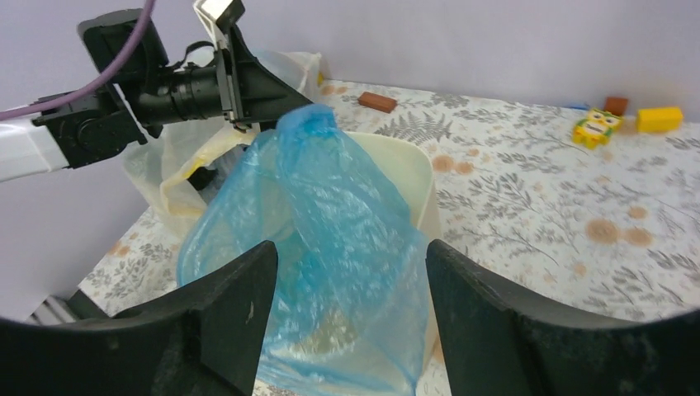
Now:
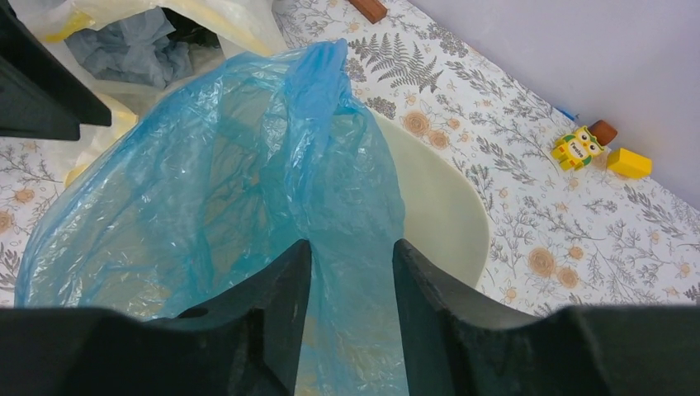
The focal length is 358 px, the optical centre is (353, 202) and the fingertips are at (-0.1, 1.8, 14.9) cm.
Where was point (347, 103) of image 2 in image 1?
[323, 130]
